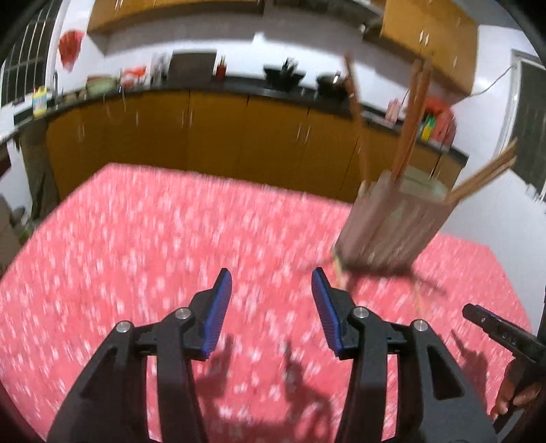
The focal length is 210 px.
farther of the point at 289,142 and the red patterned tablecloth at pixel 154,239: The point at 289,142
farther of the point at 408,309 and the point at 223,305: The point at 408,309
farther of the point at 219,219 and the wooden utensil holder at pixel 396,225: The point at 219,219
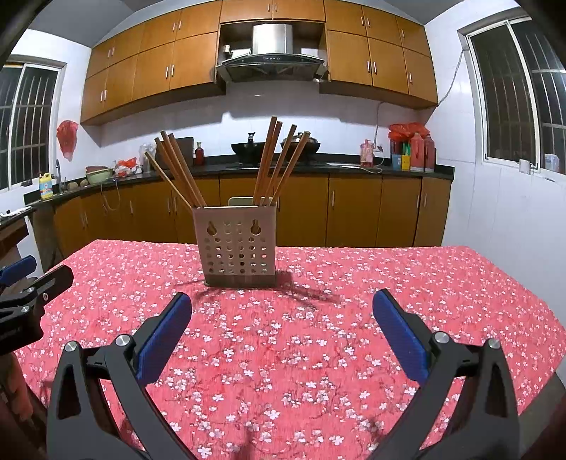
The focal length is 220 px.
farther of the red floral tablecloth at pixel 318,354 and the wok at pixel 248,147: The wok
farther of the point at 212,408 and the point at 393,154: The point at 393,154
farther of the point at 454,118 and the point at 134,174: The point at 134,174
